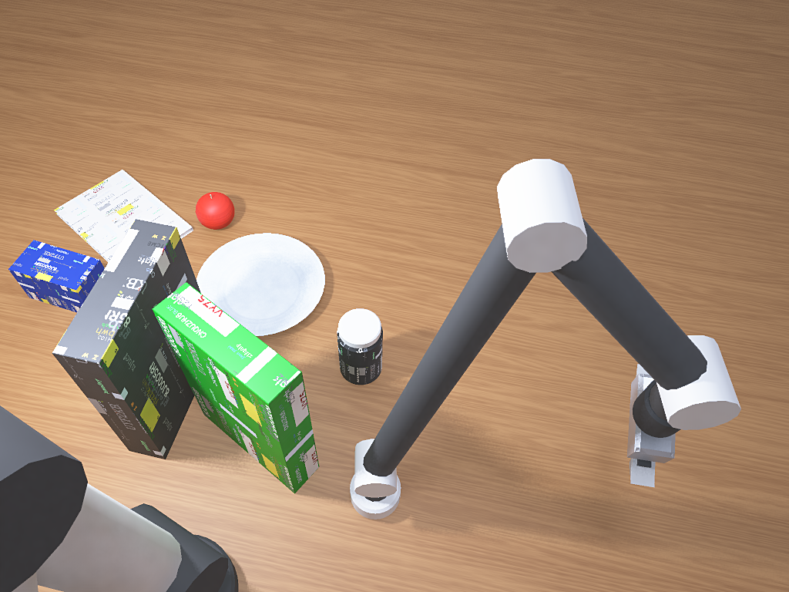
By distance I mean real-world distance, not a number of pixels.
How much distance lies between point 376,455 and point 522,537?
11.04 inches

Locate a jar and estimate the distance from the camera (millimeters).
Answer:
(360, 346), 947 millimeters

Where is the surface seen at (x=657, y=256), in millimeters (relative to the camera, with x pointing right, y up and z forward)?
(496, 75, 1220)

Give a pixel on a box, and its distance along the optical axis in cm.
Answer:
(56,274), 105.5 cm

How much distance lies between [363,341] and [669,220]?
70.7 cm

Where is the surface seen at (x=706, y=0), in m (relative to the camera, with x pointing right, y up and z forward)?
(0.843, 0.797, 1.748)

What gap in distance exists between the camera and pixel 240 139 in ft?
4.514

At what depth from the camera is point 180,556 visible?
71.4cm

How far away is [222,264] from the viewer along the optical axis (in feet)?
3.817

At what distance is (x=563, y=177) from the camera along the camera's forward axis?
17.80 inches

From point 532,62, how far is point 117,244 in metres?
1.032

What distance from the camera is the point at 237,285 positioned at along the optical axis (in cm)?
114.9

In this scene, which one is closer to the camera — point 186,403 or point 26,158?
point 186,403

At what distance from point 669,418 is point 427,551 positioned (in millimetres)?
487

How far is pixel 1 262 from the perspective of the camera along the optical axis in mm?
1170

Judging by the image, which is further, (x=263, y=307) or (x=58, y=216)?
(x=58, y=216)

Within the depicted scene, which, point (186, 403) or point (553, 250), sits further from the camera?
point (186, 403)

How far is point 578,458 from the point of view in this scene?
98.4 cm

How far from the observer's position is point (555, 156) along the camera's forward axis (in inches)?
54.07
